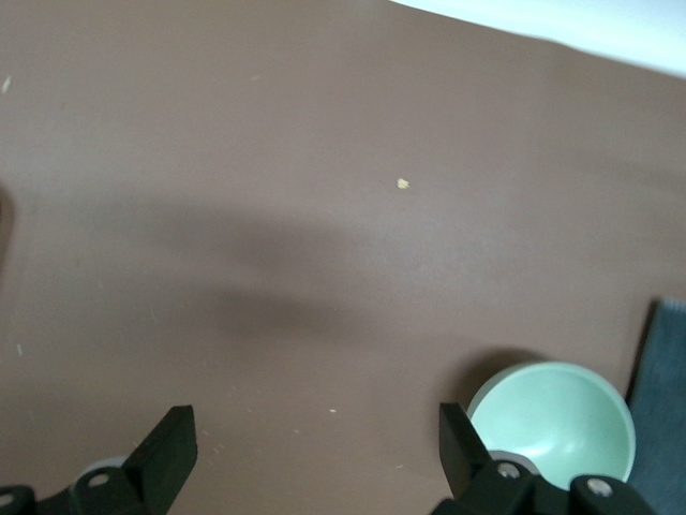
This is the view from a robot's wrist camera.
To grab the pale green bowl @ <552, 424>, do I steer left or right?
Right

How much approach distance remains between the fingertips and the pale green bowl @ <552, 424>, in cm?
18.3 centimetres

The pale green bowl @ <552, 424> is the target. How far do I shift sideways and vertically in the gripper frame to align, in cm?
Right: 19.4 centimetres, down: 10.7 centimetres

